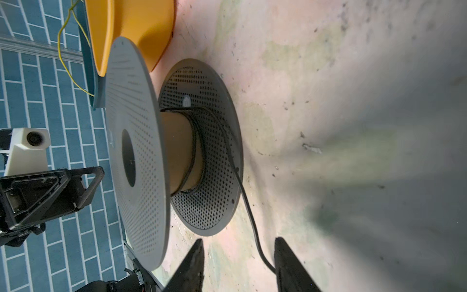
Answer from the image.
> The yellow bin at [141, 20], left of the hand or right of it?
Left
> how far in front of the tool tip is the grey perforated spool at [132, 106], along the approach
Approximately 6.8 cm
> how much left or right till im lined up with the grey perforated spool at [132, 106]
Left by 8.0 cm
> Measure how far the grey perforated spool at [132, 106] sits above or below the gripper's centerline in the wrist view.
Up by 6.0 cm
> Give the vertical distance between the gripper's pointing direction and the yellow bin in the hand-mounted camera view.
Up by 12.5 cm
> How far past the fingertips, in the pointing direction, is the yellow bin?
Approximately 14.7 cm
